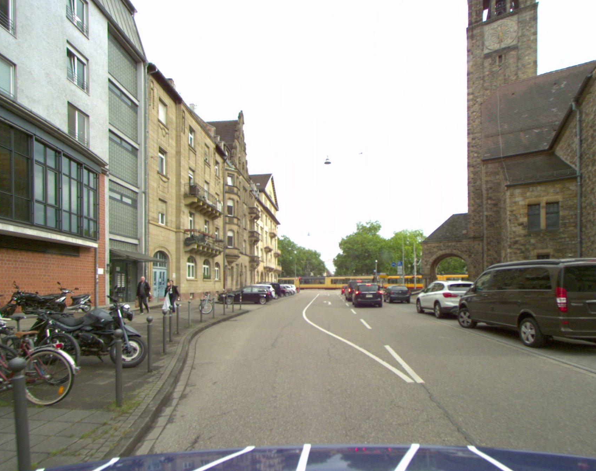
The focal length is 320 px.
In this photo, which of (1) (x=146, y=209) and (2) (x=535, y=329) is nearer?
(2) (x=535, y=329)

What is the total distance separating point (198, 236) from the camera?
2789 cm

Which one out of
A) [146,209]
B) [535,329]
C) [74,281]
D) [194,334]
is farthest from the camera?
[146,209]

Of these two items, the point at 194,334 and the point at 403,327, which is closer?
the point at 194,334

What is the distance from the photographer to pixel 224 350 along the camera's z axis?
26.6ft

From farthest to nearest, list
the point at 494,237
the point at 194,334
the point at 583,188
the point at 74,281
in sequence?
1. the point at 494,237
2. the point at 583,188
3. the point at 74,281
4. the point at 194,334

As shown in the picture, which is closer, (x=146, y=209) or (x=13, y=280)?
(x=13, y=280)

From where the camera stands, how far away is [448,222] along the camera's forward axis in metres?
42.4

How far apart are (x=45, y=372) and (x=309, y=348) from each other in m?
5.58

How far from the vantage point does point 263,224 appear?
58.1 meters

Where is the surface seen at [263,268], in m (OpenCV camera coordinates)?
(-5.99, 5.94, 56.04)

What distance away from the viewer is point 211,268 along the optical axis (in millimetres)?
30979

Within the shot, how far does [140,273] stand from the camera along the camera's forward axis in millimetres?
20264

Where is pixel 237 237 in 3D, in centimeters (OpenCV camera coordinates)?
(-697, 46, 3775)

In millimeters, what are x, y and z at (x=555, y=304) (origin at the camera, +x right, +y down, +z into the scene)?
(5158, 1383, 6092)

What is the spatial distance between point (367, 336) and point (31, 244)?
44.1 ft

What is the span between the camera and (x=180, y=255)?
24754 mm

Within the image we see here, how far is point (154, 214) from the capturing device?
73.0 ft

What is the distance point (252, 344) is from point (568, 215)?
1761cm

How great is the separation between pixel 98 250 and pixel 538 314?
60.2ft

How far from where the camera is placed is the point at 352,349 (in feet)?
25.6

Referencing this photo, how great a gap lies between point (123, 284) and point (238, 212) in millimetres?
21570

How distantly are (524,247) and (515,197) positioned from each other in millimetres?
2839
